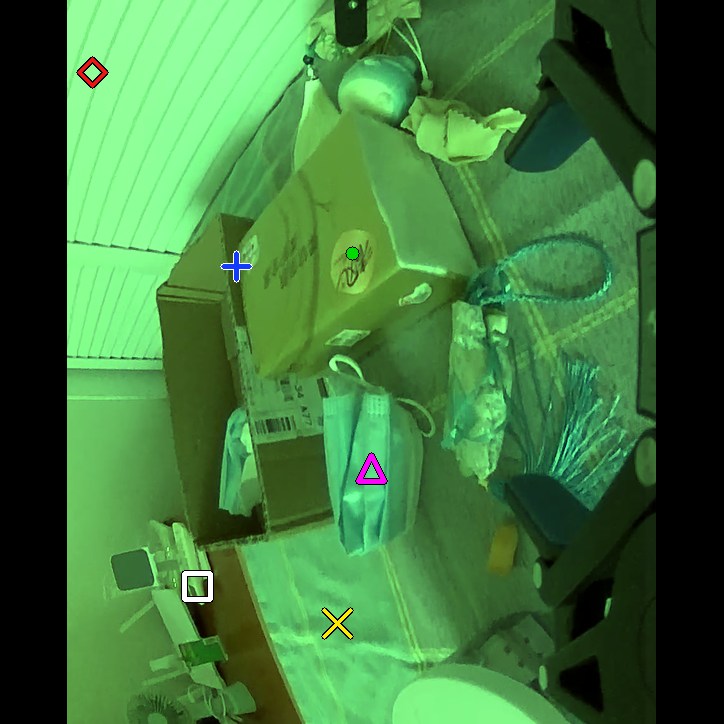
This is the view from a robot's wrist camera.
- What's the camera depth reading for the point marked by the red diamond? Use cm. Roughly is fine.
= 29
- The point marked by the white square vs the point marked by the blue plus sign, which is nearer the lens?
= point marked by the blue plus sign
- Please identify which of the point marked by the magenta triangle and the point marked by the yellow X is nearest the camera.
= point marked by the magenta triangle
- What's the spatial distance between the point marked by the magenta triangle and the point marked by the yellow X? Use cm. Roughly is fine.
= 18
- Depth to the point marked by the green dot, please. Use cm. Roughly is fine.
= 21
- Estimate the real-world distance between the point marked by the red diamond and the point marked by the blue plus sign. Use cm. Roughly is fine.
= 23
